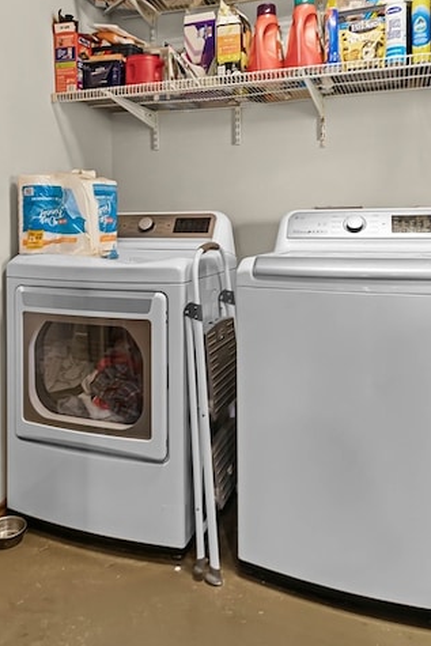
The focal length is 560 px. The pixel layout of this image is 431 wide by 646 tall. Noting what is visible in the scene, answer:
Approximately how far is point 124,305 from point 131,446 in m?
0.48

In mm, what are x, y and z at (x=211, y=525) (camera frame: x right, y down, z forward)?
(-24, 643, 1978)

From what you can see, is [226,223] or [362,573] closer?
[362,573]

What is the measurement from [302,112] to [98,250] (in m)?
1.17

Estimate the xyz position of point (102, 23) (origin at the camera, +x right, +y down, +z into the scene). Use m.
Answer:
(-0.58, -1.54, 2.64)

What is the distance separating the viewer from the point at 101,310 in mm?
1994

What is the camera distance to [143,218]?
2.49m

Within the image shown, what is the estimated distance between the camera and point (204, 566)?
2017mm

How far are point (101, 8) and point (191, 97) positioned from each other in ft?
2.58

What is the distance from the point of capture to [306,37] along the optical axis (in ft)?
6.84

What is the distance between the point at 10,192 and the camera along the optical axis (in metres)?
2.15

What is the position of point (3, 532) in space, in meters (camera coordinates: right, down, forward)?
(-0.79, 0.75, 2.15)

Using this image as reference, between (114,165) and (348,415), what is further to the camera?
(114,165)

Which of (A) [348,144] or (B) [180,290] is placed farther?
(A) [348,144]

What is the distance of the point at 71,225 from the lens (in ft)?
7.02

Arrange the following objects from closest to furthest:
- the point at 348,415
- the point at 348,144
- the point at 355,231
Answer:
the point at 348,415 < the point at 355,231 < the point at 348,144

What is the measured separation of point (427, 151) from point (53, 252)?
1644 mm

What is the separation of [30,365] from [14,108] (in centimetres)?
103

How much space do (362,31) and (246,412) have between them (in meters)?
1.45

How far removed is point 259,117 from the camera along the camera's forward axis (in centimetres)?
259

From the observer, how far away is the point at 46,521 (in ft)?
7.20

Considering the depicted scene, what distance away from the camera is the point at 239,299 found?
5.96ft

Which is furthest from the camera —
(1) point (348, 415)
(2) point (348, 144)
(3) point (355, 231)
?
(2) point (348, 144)
